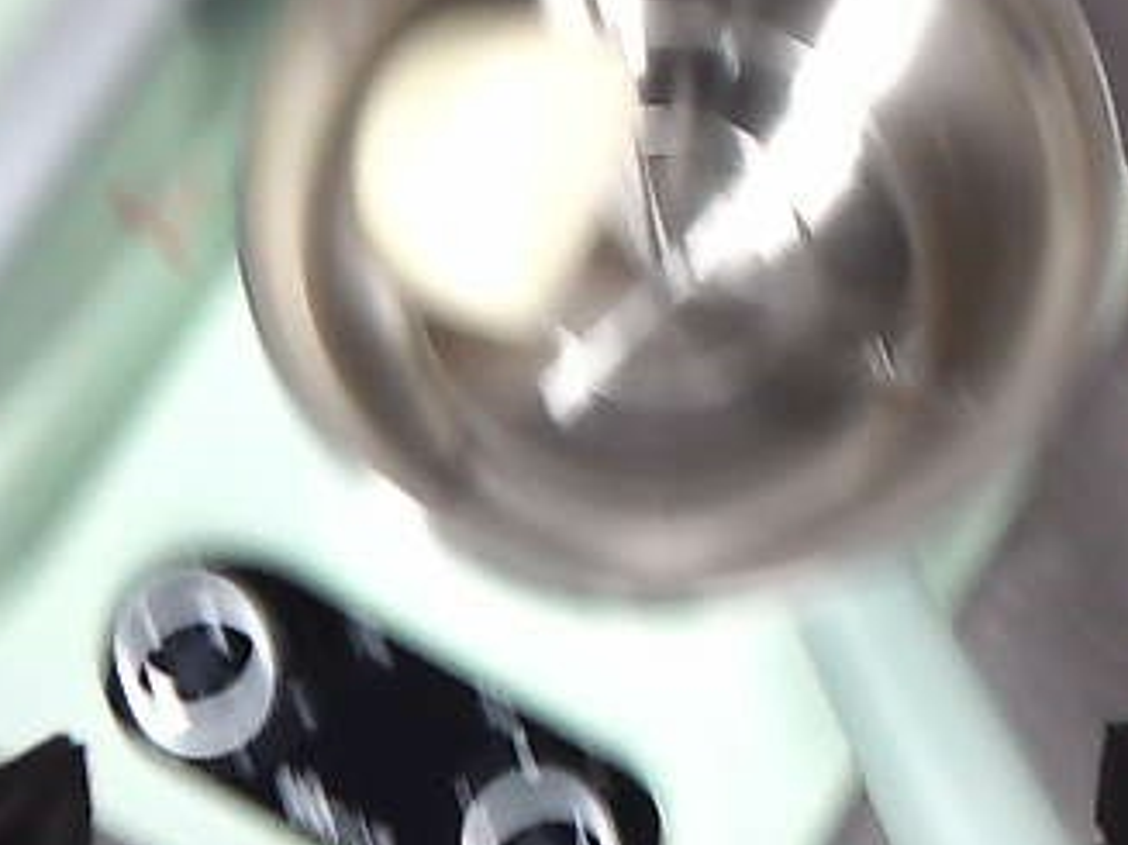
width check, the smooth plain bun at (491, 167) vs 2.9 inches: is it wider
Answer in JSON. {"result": false}
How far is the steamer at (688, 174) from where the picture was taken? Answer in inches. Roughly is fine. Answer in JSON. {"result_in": 12}
